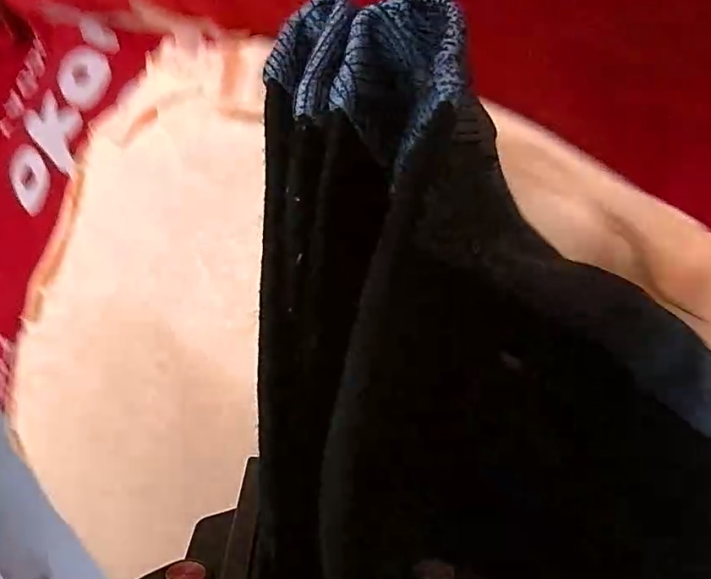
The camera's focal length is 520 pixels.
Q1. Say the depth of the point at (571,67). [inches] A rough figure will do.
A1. From the viewpoint of this photo, the point at (571,67) is 8 inches away.

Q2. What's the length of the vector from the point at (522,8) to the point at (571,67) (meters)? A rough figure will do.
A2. The point at (522,8) and the point at (571,67) sit about 0.03 meters from each other.

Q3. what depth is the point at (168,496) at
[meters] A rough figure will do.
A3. The point at (168,496) lies at roughly 0.31 meters from the camera.

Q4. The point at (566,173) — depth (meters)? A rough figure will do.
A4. From where the picture was taken, the point at (566,173) is about 0.23 meters away.

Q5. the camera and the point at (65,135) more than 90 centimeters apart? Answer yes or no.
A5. no

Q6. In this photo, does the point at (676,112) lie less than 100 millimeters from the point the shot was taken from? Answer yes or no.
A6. no

